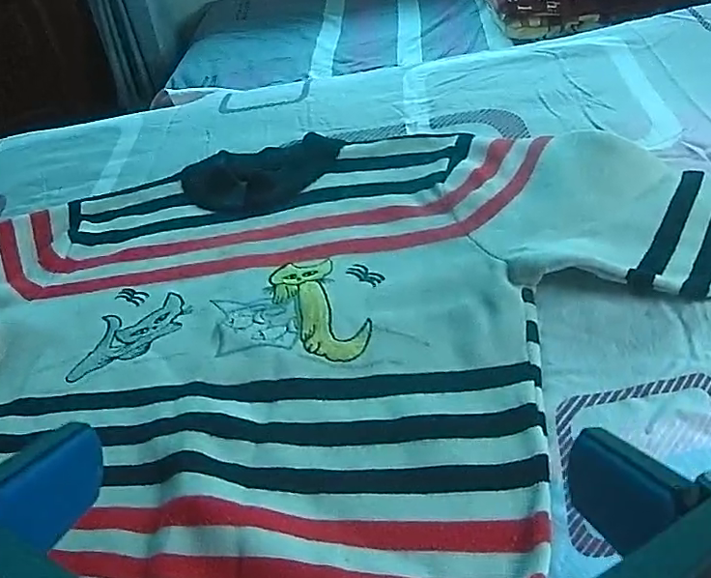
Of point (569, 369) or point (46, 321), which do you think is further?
point (46, 321)

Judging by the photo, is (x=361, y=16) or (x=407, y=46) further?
(x=361, y=16)

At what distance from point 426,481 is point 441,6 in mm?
1635

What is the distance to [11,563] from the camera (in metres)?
0.067

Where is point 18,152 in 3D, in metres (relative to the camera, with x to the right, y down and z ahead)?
(-0.446, -0.179, 0.863)

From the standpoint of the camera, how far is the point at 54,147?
84.8 centimetres

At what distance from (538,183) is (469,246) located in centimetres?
9.4

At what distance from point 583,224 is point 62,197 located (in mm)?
550

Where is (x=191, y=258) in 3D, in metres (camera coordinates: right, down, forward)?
(-0.140, -0.026, 0.602)

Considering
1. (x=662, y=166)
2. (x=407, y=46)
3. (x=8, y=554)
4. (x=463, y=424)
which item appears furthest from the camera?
(x=407, y=46)

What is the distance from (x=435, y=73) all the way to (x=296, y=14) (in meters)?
1.286

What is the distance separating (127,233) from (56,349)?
0.154m

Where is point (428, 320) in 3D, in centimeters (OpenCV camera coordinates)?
(4.9, 2.1, 48.6)

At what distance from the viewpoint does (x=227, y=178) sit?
68.3 cm

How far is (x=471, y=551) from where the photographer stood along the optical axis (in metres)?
0.353

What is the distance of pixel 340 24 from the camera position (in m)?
1.794

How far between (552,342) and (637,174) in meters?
0.187

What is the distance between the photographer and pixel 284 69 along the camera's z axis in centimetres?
161.4

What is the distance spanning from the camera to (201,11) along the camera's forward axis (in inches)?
84.45

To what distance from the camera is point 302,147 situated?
0.692m

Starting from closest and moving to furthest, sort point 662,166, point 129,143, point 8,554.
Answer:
point 8,554 → point 662,166 → point 129,143

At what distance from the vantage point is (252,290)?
21.71 inches

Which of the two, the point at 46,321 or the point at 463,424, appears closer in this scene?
the point at 463,424
